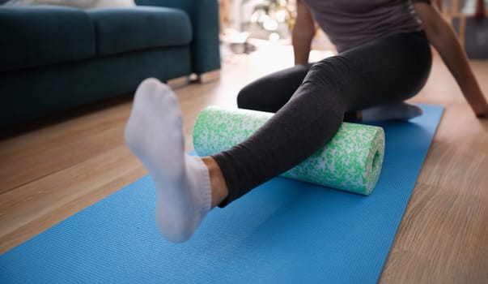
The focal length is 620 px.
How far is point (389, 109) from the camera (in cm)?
168.7
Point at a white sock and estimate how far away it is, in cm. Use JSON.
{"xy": [168, 161], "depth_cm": 93.1}
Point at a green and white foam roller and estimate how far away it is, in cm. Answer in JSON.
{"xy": [320, 168], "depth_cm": 128.2}
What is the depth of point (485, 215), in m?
1.195
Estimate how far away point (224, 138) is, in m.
1.384
